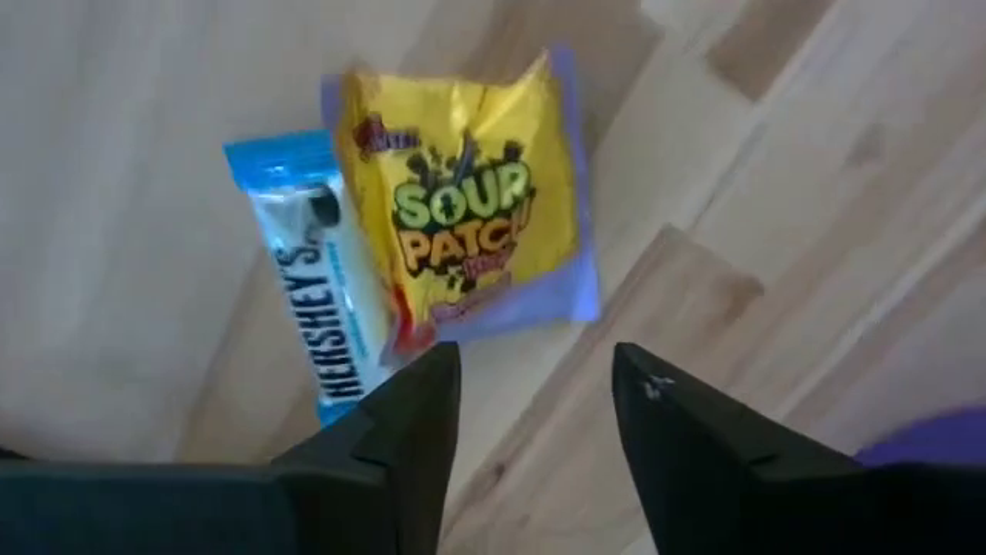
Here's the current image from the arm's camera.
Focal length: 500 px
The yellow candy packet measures 6 centimetres across.
